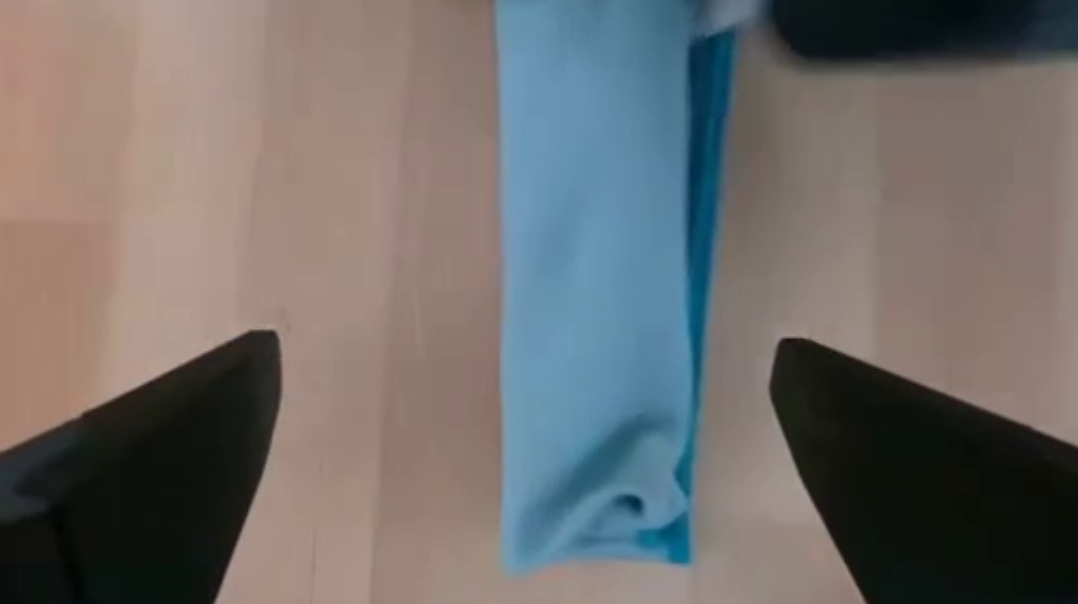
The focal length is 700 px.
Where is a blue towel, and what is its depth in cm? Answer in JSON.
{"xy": [609, 157], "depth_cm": 19.4}
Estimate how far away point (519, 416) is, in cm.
20.0
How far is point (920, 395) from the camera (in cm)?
8.7
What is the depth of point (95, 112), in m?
0.243
